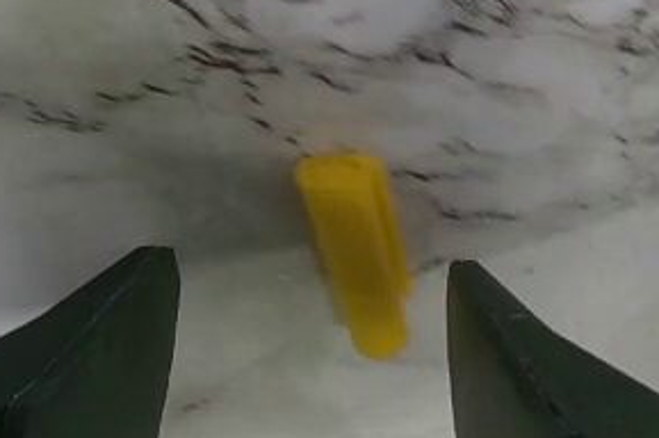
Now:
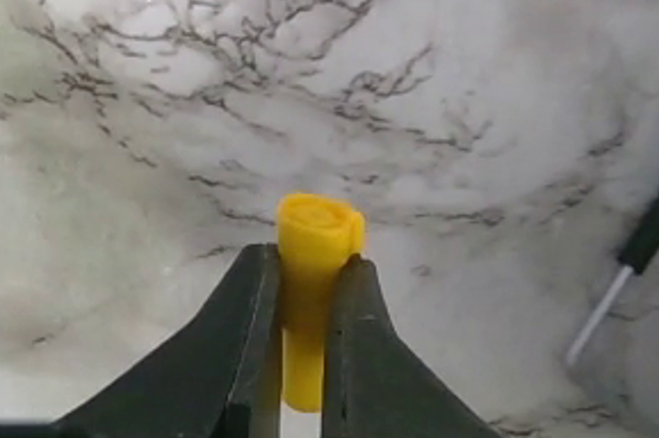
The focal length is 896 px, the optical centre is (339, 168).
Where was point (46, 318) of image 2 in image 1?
[196, 382]
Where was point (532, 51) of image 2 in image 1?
out of view
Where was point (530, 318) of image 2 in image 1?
out of view
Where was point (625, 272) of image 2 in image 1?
out of view
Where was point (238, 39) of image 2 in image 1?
out of view
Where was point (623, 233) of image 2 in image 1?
out of view
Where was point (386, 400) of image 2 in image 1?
on the gripper
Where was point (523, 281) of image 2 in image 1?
out of view
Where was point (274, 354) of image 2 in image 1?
on the gripper
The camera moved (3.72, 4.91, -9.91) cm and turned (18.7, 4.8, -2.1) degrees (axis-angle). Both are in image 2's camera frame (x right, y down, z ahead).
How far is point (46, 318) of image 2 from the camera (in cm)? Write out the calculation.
In image 1: (196, 382)
Lens distortion: small
Without the rotation = (196, 382) rotated by (-18.7, -4.8, 2.1) degrees = (74, 731)
Disparity in y = 731 - 318 = 413 px
Pixels from centre = 731 - 168 = 563 px
Depth = (focal length · move down - pixels from centre · move ahead) / disparity = (896 · 4.91 - 563 · (-9.91)) / 413 = (4399.36 - (-5579.33)) / 413 = 9978.69 / 413 = 24.2 cm
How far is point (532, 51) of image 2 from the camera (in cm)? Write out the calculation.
In image 1: out of view, so can't triangulate
Depth ≈ 28.0 cm
